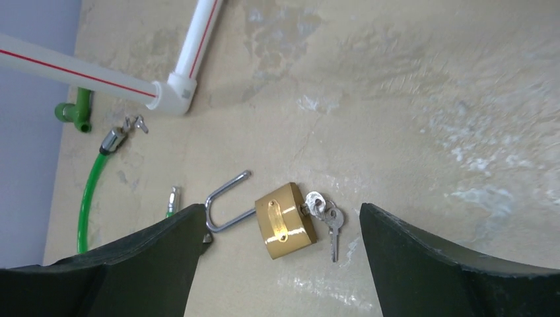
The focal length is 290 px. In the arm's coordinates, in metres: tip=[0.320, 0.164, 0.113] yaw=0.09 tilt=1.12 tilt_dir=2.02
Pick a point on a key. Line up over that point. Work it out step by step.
Key: pixel (335, 216)
Where the gripper would land: (357, 214)
Error right in the image ≈ -0.019 m
Error up in the image ≈ -0.002 m
Image right, in the arm's axes = (cos(yaw), sin(yaw)) = (cos(0.09), sin(0.09)) = (0.996, 0.090)
Image up, in the arm's axes = (-sin(yaw), cos(yaw)) = (-0.090, 0.996)
Move = error right · image right + error up · image up = -0.019 · (0.996, 0.090) + (-0.002) · (-0.090, 0.996) = (-0.019, -0.004) m
Goal = tip + move = (0.320, 0.164) + (-0.019, -0.004) = (0.301, 0.160) m
Length of the move = √((-0.019)² + (-0.004)²) = 0.019 m
Lined up already (within 0.02 m)? 0.019 < 0.02, so yes
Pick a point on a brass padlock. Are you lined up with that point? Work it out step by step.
Brass padlock: pixel (288, 234)
Where the gripper would land: (357, 214)
Error right in the image ≈ -0.056 m
Error up in the image ≈ -0.017 m
Image right, in the arm's axes = (cos(yaw), sin(yaw)) = (cos(0.09), sin(0.09)) = (0.996, 0.090)
Image up, in the arm's axes = (-sin(yaw), cos(yaw)) = (-0.090, 0.996)
Move = error right · image right + error up · image up = -0.056 · (0.996, 0.090) + (-0.017) · (-0.090, 0.996) = (-0.054, -0.022) m
Goal = tip + move = (0.320, 0.164) + (-0.054, -0.022) = (0.266, 0.142) m
Length of the move = √((-0.054)² + (-0.022)²) = 0.058 m
Lined up (within 0.02 m)? 0.058 ≥ 0.02, so no
